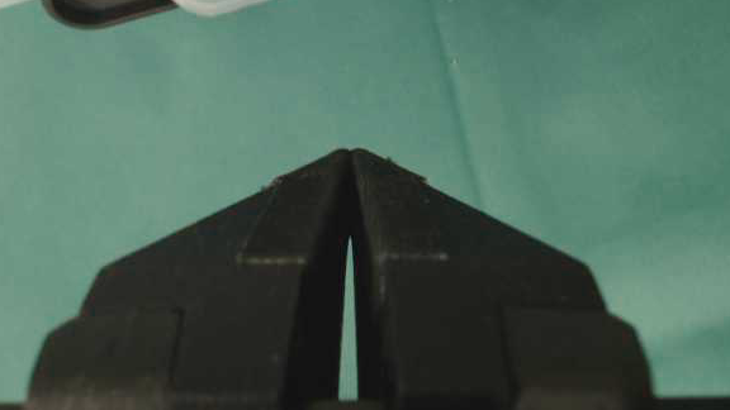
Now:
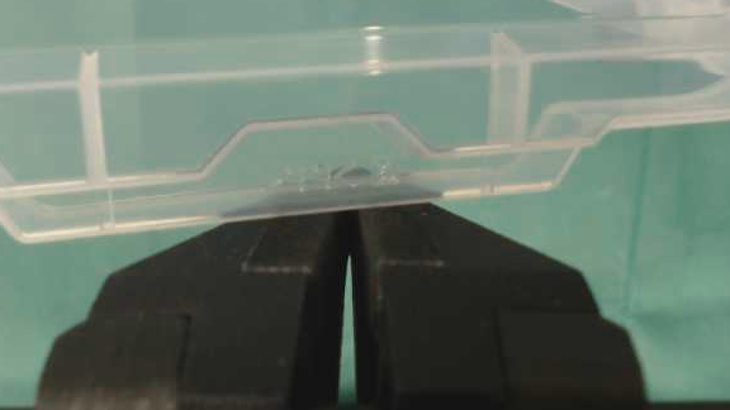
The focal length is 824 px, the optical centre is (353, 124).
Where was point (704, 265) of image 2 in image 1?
[596, 244]
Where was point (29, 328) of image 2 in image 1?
out of view
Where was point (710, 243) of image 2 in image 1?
[594, 213]
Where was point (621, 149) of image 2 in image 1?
[412, 118]
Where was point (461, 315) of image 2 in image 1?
on the gripper
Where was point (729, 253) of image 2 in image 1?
[629, 221]
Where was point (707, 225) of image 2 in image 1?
[580, 190]
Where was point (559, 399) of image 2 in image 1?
on the gripper
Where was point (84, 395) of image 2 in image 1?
on the gripper
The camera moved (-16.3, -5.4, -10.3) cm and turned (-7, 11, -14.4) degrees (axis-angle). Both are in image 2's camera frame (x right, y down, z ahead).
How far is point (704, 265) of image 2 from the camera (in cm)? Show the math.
Match in image 1: (596, 244)
Lens distortion: small
With the camera's turn undone = (596, 244) rotated by (7, -11, 14.4) degrees = (408, 176)
Parallax in x = 408 - 704 = -296 px
Pixels from centre = 408 - 353 = 55 px
Depth = (focal length * move right - pixels from centre * move ahead) / parallax = (824 * (-16.3) - 55 * (-10.3)) / (-296) = (-13431.2 - (-566.5)) / (-296) = -12864.7 / (-296) = 43.5 cm
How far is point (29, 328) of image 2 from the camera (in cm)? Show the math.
Match in image 1: out of view, so can't triangulate
Depth by eye ~ 36.8 cm
